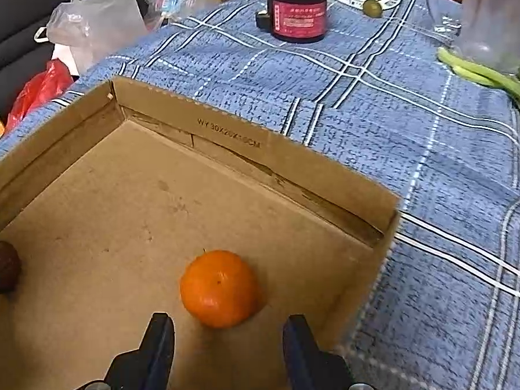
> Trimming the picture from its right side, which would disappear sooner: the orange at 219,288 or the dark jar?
the dark jar
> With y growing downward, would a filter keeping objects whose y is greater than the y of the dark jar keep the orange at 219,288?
yes
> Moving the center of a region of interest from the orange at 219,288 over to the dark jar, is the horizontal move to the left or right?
right
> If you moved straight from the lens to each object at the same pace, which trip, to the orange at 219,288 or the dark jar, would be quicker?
the orange
